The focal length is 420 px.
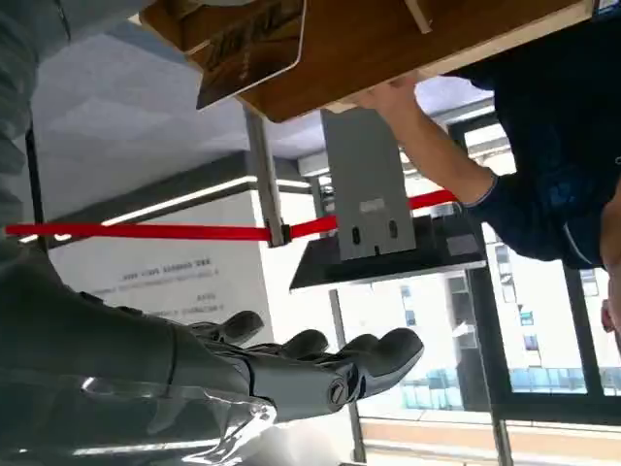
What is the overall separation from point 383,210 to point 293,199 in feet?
9.521

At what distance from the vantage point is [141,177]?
12.349ft

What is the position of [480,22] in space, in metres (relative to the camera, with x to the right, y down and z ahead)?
(0.074, -0.092, 0.183)

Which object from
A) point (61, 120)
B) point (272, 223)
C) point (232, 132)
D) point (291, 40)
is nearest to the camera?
point (291, 40)

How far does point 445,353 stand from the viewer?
13.133 ft

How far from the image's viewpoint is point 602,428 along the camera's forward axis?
10.311 feet

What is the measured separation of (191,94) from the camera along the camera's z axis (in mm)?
2278

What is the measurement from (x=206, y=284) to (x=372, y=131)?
278.5cm

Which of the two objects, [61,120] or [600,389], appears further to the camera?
[600,389]

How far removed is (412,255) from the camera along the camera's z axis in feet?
3.577

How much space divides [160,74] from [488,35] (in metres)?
2.080

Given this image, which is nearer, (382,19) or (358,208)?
(382,19)

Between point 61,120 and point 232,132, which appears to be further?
point 232,132

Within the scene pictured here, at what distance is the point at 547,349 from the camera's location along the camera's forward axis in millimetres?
3230

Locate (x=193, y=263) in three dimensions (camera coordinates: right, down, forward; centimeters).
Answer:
(-103.4, 27.1, 370.0)

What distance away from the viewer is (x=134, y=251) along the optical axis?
4112 mm

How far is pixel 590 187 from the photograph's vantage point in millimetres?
752

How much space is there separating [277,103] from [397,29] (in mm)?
74

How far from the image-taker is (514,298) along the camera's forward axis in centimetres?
334.1

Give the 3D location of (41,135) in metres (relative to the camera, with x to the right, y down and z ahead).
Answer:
(-1.602, -0.581, 2.462)

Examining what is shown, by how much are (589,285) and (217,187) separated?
2.977m

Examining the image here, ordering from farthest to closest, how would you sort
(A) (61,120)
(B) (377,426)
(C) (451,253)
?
1. (B) (377,426)
2. (A) (61,120)
3. (C) (451,253)

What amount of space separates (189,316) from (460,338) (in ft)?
8.210
